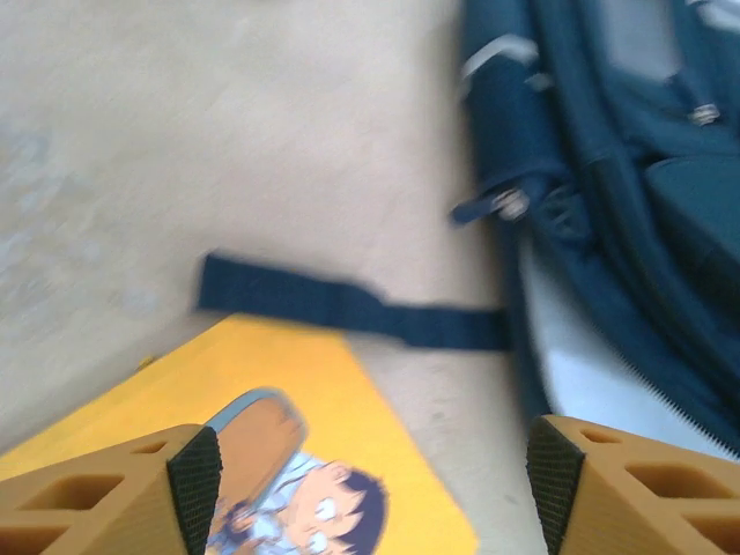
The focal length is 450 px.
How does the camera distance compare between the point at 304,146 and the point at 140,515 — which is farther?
the point at 304,146

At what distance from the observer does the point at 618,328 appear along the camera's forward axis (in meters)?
0.21

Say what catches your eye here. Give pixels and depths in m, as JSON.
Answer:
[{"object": "yellow comic book", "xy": [330, 399], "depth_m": 0.191}]

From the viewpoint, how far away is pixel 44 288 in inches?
6.79

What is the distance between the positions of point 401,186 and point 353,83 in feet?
0.22

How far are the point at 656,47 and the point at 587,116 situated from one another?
0.359 feet

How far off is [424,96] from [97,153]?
18.8 cm

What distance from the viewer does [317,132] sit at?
243mm

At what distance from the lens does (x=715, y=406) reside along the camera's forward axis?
20.4 centimetres

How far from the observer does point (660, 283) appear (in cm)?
21.6

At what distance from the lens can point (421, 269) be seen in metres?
0.25

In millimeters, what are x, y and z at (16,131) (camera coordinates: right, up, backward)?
(-143, 59, -183)

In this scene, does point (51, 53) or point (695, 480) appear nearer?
point (695, 480)

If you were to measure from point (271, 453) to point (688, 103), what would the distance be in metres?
0.32

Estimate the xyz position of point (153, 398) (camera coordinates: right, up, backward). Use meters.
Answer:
(-0.078, -0.046, -0.165)

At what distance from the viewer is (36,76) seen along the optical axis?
0.19 meters

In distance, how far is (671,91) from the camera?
28.4 cm
